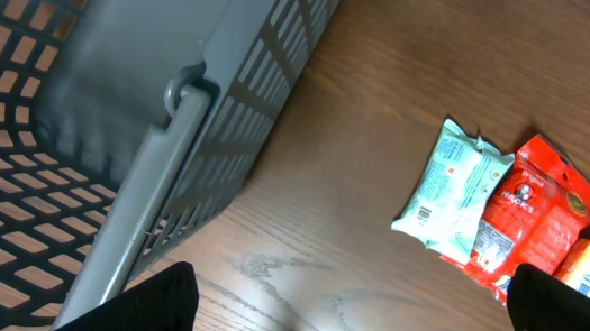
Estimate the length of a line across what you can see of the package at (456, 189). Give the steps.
Actual span ≈ 12.8 cm
Opposite edges: (427, 247), (482, 140)
Apparent span = √((482 - 427)² + (247 - 140)²) = 120 px
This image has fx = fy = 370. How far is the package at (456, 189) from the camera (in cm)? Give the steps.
Depth = focal length · actual span / apparent span = 370 · 12.8 / 120 = 39.5 cm
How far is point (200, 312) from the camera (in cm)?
40.5
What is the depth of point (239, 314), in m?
0.404
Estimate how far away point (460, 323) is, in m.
0.400
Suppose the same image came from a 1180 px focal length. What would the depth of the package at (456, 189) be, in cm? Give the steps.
Depth = focal length · actual span / apparent span = 1180 · 12.8 / 120 = 125.9 cm
